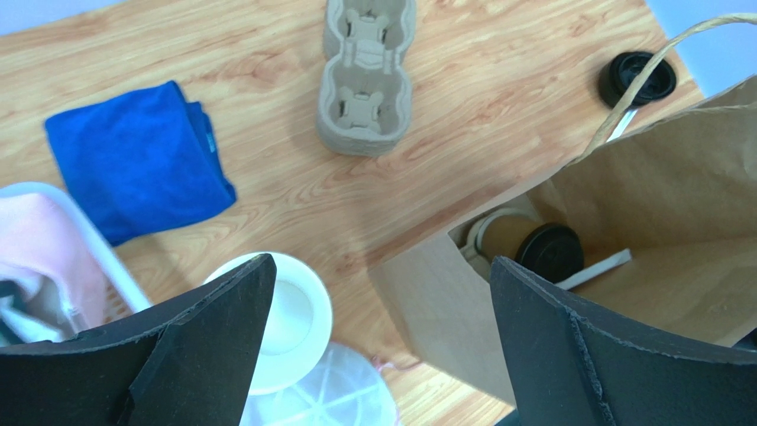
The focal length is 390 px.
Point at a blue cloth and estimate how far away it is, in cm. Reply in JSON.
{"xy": [138, 168], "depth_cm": 42.7}
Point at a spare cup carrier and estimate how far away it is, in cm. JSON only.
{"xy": [366, 76], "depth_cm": 45.6}
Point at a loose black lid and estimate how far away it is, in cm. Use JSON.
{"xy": [661, 80], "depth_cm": 57.8}
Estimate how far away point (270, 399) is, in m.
0.398
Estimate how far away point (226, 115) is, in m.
0.489
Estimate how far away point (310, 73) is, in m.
0.523
